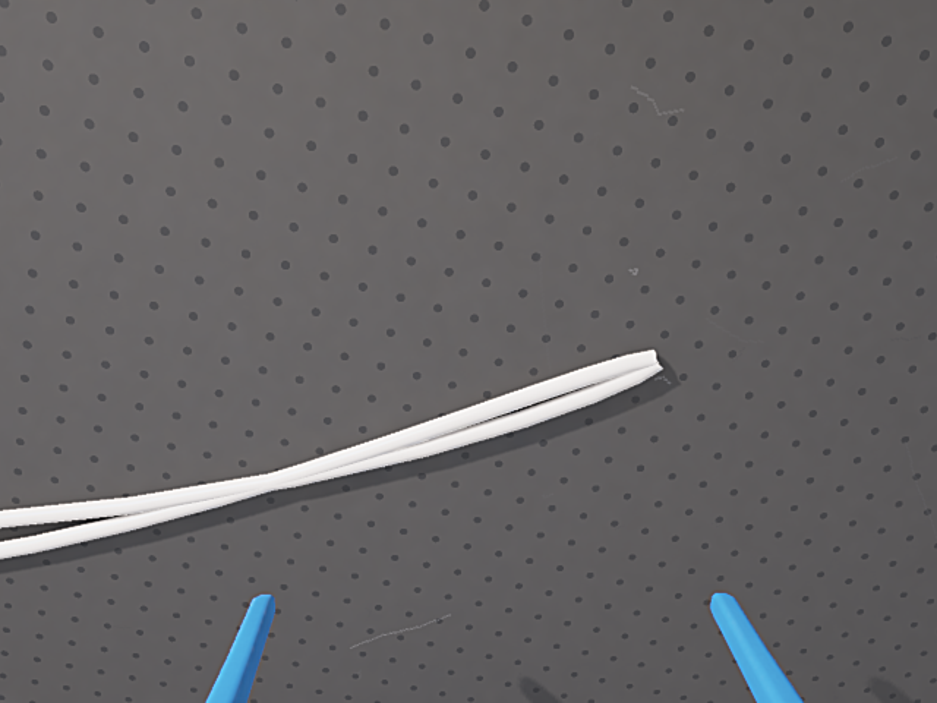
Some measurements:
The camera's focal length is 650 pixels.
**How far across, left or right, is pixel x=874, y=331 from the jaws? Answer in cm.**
right: 8.6 cm

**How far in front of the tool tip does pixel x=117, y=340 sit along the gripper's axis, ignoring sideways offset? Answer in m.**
approx. 0.034 m

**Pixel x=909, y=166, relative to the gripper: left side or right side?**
right

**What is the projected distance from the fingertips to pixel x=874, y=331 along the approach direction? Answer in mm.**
approx. 36 mm

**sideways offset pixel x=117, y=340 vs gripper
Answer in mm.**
left: 80 mm

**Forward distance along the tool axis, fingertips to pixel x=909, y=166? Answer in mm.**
approx. 37 mm

